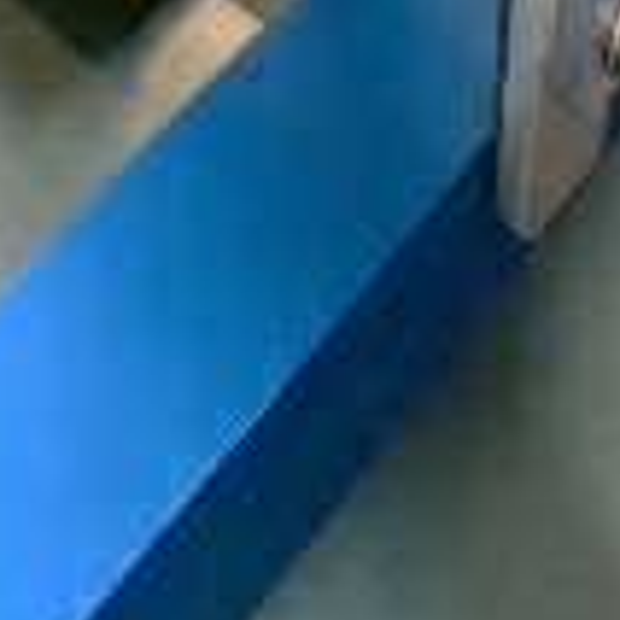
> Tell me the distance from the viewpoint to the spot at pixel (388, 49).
5.3 in.
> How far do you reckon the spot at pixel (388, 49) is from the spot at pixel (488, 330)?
1.7 in.
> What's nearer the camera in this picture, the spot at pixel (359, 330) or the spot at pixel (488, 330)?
The spot at pixel (359, 330).
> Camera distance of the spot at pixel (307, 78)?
5.3 in.
